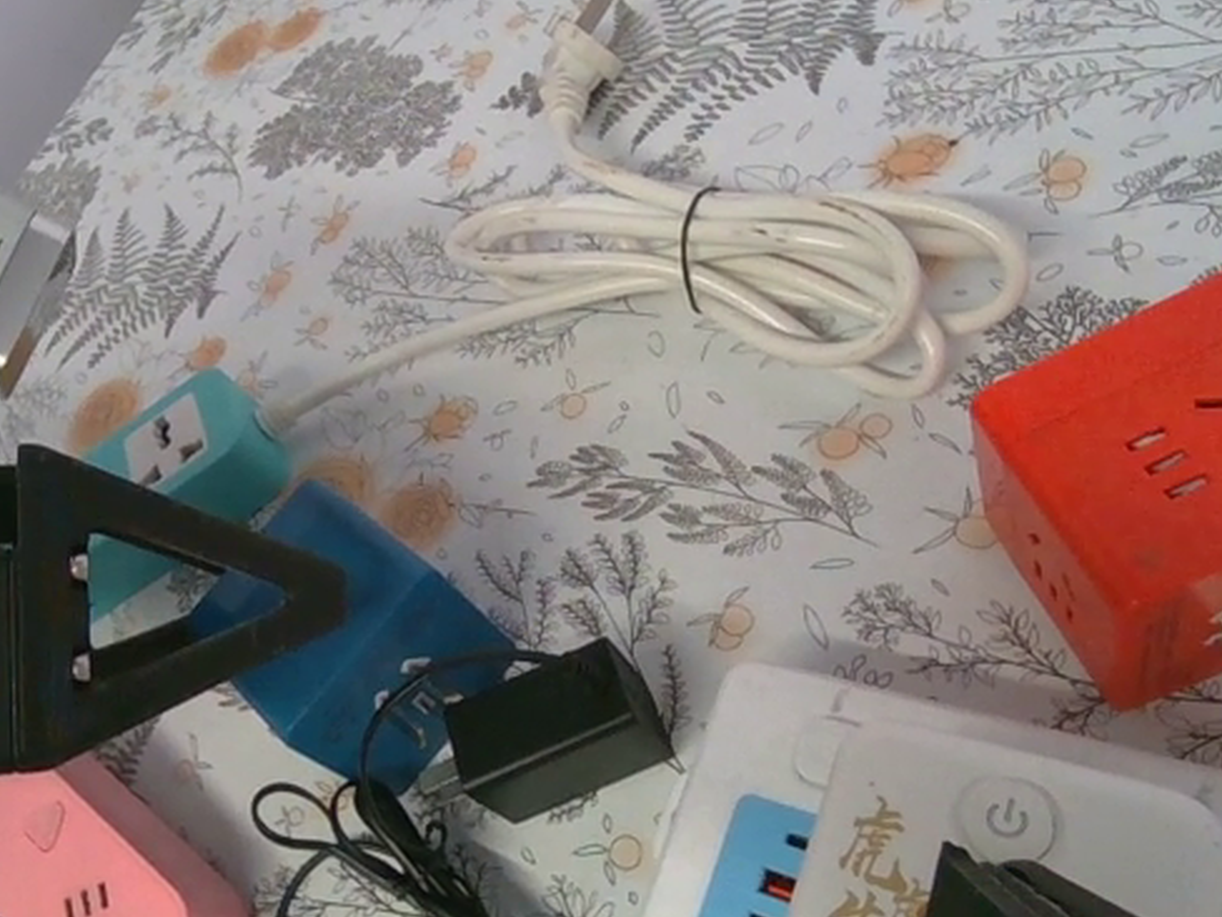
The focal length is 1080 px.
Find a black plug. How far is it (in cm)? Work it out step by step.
Position in the image: (549, 725)
Edges: (510, 679), (563, 802)
Span in pixels = √((563 − 510)² + (802 − 679)²) = 134 px
Actual span ≈ 3.6 cm
Depth = focal length × actual span ÷ span in pixels = 1080 × 3.6 ÷ 134 = 29.0 cm
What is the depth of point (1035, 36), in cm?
34.2
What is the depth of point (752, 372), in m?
0.332
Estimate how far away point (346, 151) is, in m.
0.488
